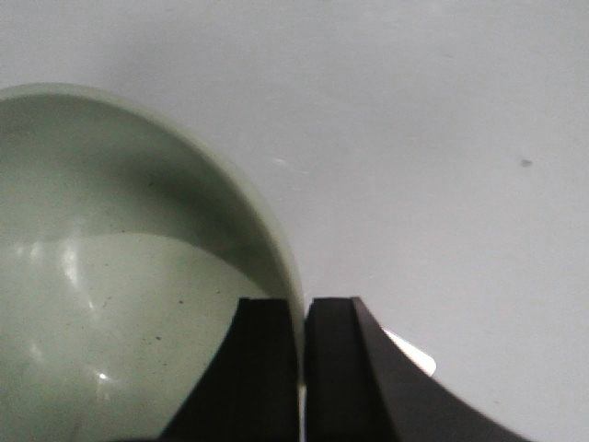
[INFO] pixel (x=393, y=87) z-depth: 24.5 cm
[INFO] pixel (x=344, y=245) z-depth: 25.1 cm
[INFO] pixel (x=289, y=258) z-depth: 25.2 cm
